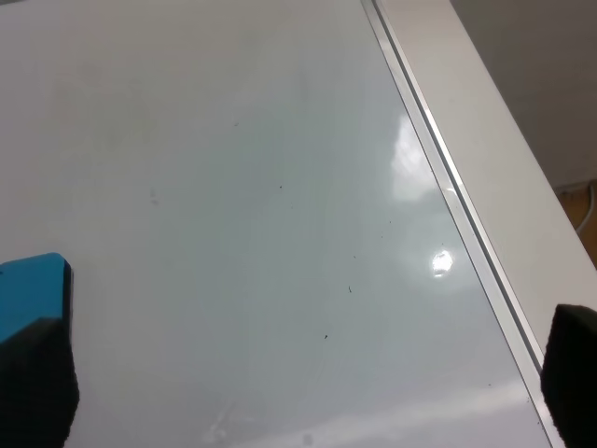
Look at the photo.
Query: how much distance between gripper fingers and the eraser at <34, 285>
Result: 0.329 meters
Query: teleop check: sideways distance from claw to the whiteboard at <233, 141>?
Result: left by 0.055 meters
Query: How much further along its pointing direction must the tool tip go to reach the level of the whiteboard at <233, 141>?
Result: 0.357 meters
